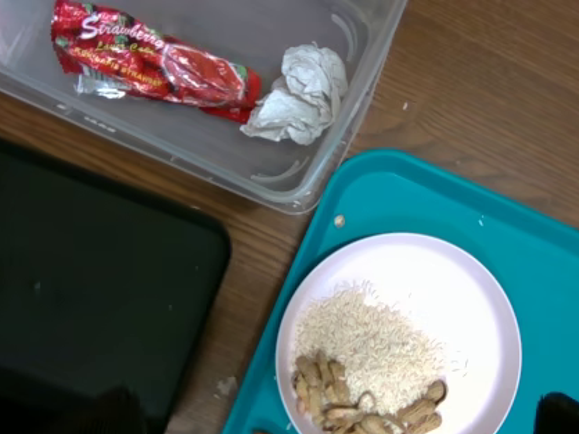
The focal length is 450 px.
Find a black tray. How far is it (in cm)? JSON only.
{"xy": [35, 290], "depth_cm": 32.9}
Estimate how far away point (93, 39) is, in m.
0.299
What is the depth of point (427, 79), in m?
0.366
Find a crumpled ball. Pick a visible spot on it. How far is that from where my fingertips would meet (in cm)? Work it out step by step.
Where the fingertips would meet: at (336, 410), depth ≈ 9.5 cm
Crumpled ball: at (298, 96), depth ≈ 30.4 cm
Forward = object depth − fingertip depth = 30.4 − 9.5 = 20.9 cm
Right of the fingertips ≈ -2.8 cm
Down from the fingertips ≈ -13.8 cm
Total distance = √(forward² + right² + down²) = √(20.9² + (-2.8)² + (-13.8)²) = 25.2 cm
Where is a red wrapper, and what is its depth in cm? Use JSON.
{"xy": [153, 63], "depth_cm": 31.1}
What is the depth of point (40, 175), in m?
0.332
